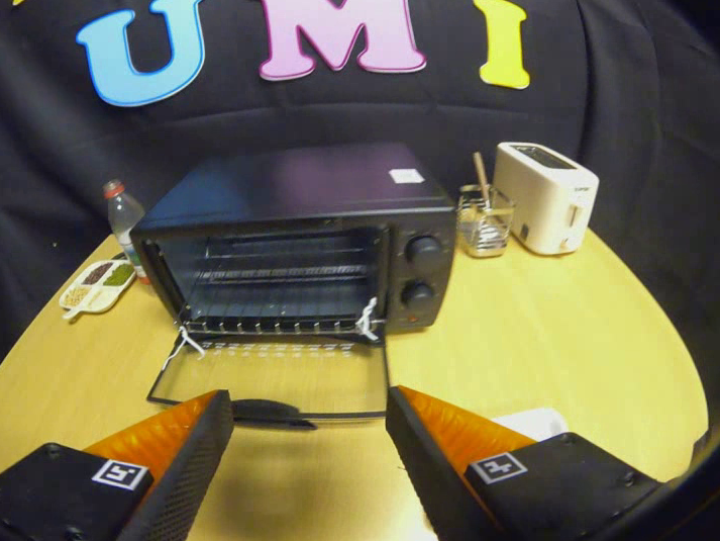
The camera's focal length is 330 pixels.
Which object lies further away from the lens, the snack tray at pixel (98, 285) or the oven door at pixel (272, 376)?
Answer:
The snack tray
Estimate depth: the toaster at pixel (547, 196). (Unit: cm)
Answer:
45.1 centimetres
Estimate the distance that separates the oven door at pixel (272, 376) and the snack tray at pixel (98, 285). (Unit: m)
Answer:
0.417 metres
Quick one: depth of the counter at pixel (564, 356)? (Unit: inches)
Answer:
13.6 inches
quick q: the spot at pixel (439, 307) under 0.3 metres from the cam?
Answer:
Nope
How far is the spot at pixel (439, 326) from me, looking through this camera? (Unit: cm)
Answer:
40.8 centimetres
